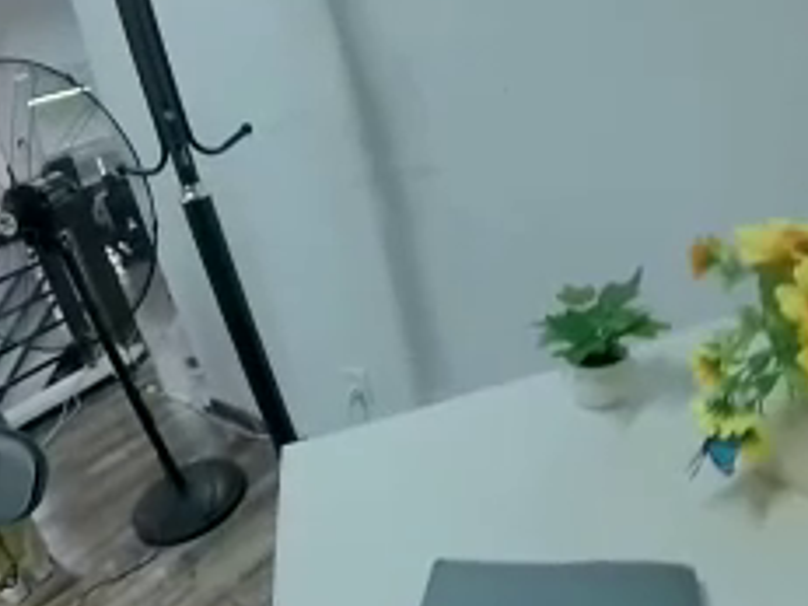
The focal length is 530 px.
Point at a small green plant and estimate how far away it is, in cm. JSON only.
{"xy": [589, 331], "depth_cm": 41.2}
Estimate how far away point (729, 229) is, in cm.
61.3
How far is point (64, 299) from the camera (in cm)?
277.2
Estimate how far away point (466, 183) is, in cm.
86.6
